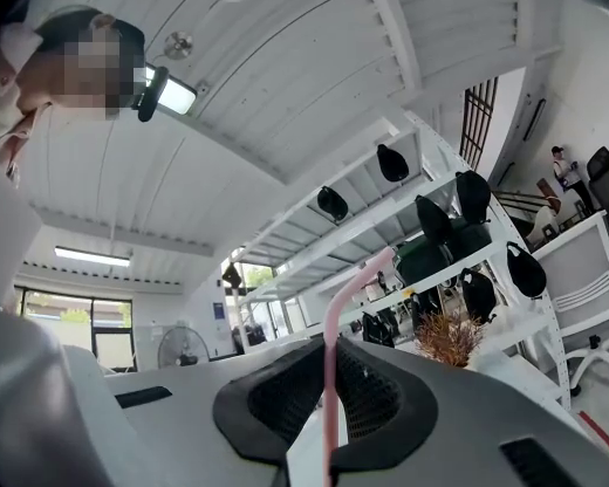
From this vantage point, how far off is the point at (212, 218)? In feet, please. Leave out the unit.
8.3

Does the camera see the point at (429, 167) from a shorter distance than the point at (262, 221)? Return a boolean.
True

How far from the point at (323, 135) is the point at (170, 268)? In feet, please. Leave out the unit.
12.1

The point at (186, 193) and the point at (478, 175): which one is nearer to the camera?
point at (478, 175)

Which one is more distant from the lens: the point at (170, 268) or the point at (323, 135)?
point at (170, 268)

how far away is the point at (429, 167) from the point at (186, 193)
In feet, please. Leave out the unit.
8.6

